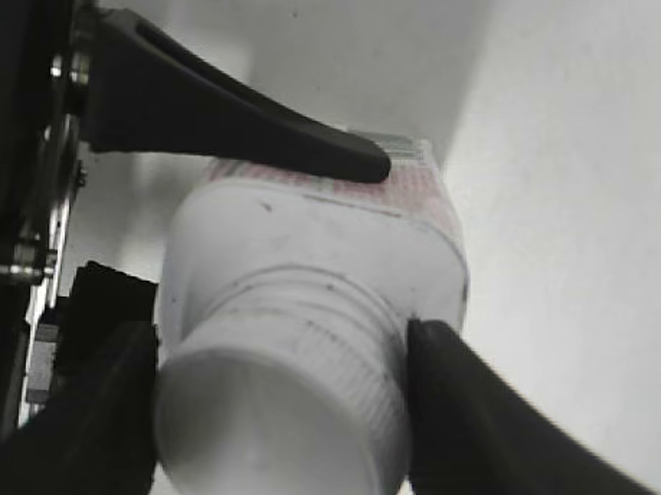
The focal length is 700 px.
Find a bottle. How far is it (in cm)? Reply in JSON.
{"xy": [298, 274], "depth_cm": 11.7}
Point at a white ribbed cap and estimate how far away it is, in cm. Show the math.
Location: (280, 416)
Endpoints: (156, 436), (408, 436)
Span in the image = 408 - 156 = 252 px
True span ≈ 3.7 cm
Depth = focal length × true span / span in the image = 700 × 3.7 / 252 = 10.3 cm
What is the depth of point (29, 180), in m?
0.15
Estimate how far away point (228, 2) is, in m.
0.21
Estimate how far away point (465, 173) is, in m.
0.22
